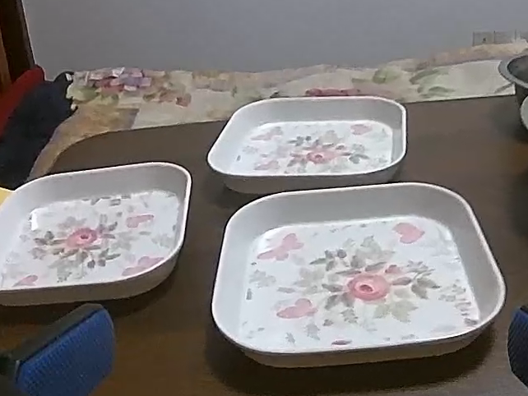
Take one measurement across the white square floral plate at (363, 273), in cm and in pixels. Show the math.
Actual size: about 15.2 cm
Edge pixels: (215, 286), (496, 263)
Size in pixels = sqrt((496 - 215)^2 + (286 - 263)^2) = 282 px
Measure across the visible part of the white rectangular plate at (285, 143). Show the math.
Actual size: about 15.9 cm
Edge pixels: (210, 151), (405, 133)
Size in pixels = sqrt((405 - 210)^2 + (151 - 133)^2) = 196 px
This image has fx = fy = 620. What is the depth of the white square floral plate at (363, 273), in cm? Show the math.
Depth = focal length * actual size / size in pixels = 620 * 15.2 / 282 = 33.4 cm
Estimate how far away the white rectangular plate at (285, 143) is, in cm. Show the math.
Depth = focal length * actual size / size in pixels = 620 * 15.9 / 196 = 50.3 cm
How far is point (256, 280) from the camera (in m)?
0.354
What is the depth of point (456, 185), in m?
0.438
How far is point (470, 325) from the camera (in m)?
0.303
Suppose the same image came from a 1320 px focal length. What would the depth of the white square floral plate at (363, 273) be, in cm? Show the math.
Depth = focal length * actual size / size in pixels = 1320 * 15.2 / 282 = 71.1 cm
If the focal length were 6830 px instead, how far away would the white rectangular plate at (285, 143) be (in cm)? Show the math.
Depth = focal length * actual size / size in pixels = 6830 * 15.9 / 196 = 554.1 cm
